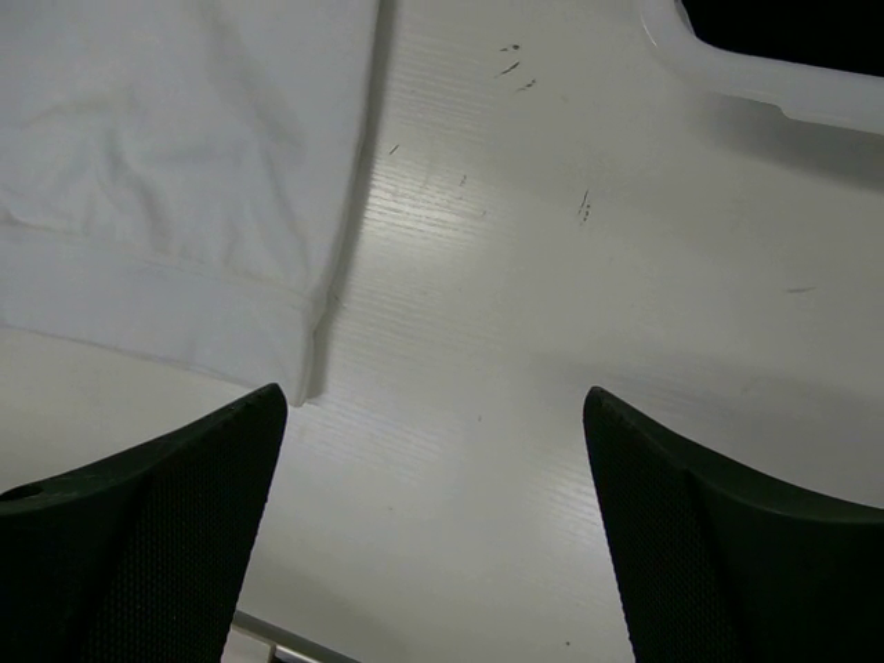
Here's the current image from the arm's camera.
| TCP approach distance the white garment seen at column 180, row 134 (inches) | 9.5 |
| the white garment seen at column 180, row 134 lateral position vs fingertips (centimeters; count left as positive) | 17.5 |
